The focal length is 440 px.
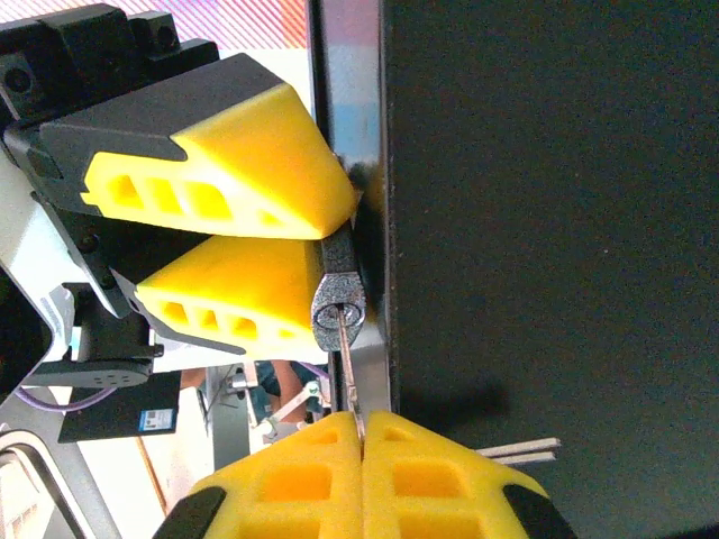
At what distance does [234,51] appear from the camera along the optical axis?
65.4cm

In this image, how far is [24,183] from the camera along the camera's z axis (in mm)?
133

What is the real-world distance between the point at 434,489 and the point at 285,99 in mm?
87

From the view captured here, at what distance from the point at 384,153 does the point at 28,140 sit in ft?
0.288

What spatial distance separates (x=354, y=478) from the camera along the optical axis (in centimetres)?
6.6

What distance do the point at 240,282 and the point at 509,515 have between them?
94 mm

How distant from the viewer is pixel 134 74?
132 mm

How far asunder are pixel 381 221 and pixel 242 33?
2.174ft

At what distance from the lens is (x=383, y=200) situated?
9.8 centimetres

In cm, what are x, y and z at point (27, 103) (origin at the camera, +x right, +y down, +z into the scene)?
(-8.7, -4.4, 11.6)

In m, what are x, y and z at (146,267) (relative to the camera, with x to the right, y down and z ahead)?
(-0.065, -0.001, 0.137)

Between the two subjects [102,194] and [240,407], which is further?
[240,407]

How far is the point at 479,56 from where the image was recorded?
0.288 feet

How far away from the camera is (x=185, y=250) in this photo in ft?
0.467

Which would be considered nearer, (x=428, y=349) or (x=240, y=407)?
(x=428, y=349)

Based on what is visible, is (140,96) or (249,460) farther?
(140,96)

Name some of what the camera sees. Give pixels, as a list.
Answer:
- key [349,387]

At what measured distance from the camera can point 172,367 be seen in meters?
0.460
